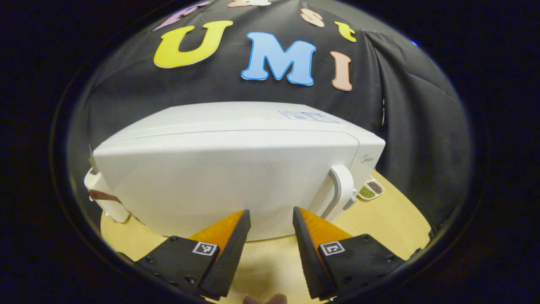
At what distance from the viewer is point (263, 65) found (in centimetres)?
48.0

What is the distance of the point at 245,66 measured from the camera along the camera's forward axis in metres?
0.460

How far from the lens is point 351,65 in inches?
22.61

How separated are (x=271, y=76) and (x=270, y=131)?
0.553 m

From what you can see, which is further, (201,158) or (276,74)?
(276,74)

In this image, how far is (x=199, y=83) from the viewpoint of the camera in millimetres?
430

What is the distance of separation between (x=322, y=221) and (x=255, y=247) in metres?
0.210

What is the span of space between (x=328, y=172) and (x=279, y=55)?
0.638m

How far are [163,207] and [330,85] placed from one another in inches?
34.37

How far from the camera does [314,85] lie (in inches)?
23.69

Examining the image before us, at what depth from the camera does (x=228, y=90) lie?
0.501 m

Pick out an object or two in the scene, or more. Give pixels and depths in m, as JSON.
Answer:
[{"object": "microwave oven", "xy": [236, 169], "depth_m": 0.108}]

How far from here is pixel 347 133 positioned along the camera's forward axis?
0.489 feet

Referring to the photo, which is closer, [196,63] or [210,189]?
[210,189]

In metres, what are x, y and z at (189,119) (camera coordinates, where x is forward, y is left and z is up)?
(0.151, 0.108, 0.054)

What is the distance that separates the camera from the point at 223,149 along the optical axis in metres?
0.096

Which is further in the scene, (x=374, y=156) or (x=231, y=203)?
(x=374, y=156)

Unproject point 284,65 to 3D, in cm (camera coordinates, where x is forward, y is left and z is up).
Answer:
(50.2, -6.3, 47.9)
